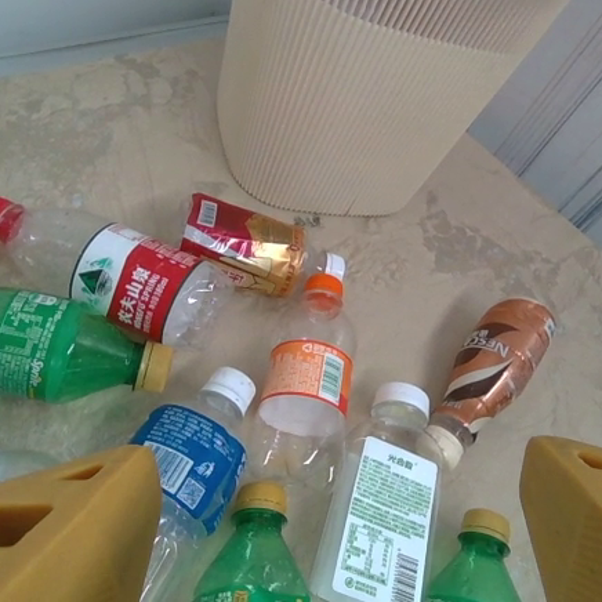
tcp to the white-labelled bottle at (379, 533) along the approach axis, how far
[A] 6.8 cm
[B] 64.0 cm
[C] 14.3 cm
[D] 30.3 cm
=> C
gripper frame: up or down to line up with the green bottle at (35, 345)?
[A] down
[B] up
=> A
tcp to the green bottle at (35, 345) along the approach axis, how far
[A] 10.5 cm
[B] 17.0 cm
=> B
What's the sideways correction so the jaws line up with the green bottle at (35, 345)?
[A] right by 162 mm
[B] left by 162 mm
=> B
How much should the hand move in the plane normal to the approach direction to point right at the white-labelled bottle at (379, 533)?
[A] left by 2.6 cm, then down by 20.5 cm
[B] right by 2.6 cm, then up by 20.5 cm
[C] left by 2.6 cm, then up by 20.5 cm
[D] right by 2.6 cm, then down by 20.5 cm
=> D
